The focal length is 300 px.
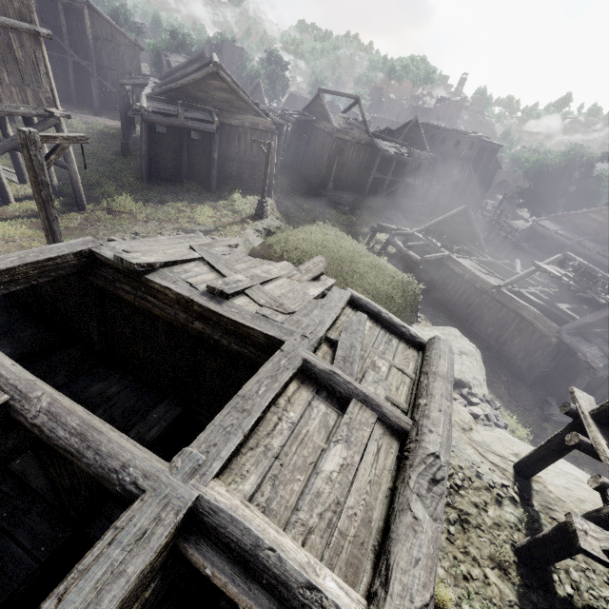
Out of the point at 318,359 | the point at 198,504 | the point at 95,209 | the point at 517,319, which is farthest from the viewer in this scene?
the point at 517,319

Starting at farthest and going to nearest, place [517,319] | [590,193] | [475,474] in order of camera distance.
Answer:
[590,193], [517,319], [475,474]

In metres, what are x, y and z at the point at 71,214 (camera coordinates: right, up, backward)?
(-11.81, 4.56, -15.45)

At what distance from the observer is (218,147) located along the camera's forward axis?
78.0 ft

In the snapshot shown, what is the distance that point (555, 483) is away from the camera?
8.23 meters

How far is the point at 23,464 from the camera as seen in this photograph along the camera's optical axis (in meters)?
5.18

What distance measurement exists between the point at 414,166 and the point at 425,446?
135ft

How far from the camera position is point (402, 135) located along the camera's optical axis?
1499 inches

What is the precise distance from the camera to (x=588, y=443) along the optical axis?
5.97 meters

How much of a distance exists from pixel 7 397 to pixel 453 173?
47218 millimetres

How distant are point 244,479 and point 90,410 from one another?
5.04 metres

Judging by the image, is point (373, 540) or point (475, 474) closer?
point (373, 540)

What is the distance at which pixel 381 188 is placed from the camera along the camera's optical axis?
35438 millimetres

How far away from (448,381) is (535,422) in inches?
633

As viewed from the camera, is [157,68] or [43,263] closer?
[43,263]

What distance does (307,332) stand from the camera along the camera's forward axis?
189 inches

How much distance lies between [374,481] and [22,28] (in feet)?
62.9

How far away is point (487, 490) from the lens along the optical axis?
7.38 metres

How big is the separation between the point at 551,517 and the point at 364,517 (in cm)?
739

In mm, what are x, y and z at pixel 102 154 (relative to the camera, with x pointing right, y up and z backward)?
(-16871, 12505, -25406)

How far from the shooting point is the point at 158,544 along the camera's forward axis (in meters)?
2.37

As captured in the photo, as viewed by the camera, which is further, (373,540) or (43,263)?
(43,263)

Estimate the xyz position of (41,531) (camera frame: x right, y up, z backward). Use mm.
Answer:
(-3993, -3444, -4621)
